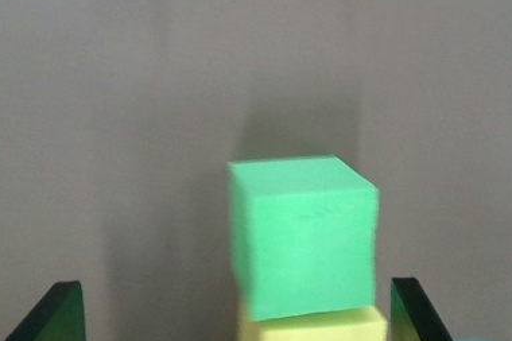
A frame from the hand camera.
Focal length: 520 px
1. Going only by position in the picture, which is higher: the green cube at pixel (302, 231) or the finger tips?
In the picture, the green cube at pixel (302, 231) appears higher than the finger tips.
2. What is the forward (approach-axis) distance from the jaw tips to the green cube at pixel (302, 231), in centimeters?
6.6 cm more.
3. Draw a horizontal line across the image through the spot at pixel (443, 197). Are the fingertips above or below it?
In the image, the fingertips are below the spot at pixel (443, 197).
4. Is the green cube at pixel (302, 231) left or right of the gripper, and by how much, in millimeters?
That's 25 mm to the right.
